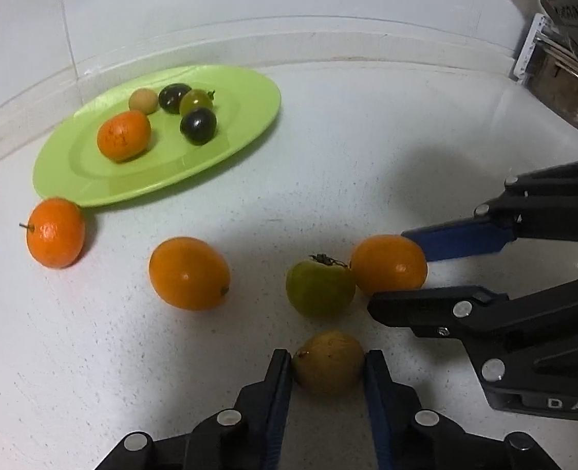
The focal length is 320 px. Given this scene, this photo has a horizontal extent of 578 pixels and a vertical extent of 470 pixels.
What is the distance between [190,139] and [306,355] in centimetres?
17.1

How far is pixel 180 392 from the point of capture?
11.4 centimetres

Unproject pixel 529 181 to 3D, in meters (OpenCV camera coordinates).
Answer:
(0.110, -0.029, 0.115)

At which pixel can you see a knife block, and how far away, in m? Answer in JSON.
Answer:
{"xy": [562, 79], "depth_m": 0.338}

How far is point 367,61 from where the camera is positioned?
0.38 metres

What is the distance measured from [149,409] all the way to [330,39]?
16.19 inches

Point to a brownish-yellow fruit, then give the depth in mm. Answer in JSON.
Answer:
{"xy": [329, 363], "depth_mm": 102}

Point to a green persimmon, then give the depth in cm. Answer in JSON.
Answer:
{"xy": [319, 286], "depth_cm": 12.3}

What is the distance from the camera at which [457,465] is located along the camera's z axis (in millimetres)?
47

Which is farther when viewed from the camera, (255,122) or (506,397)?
(255,122)

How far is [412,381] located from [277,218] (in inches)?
4.34

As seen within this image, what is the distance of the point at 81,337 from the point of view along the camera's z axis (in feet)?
0.42

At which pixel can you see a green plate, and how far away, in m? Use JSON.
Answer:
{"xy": [74, 177], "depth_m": 0.192}

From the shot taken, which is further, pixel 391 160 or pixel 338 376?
pixel 391 160

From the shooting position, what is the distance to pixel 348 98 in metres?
0.29

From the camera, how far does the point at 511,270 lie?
15.6cm

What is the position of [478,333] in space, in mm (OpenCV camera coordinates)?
(57, 28, 79)

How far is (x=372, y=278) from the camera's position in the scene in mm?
129

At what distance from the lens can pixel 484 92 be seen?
0.37 meters

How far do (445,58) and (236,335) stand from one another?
20.00 inches
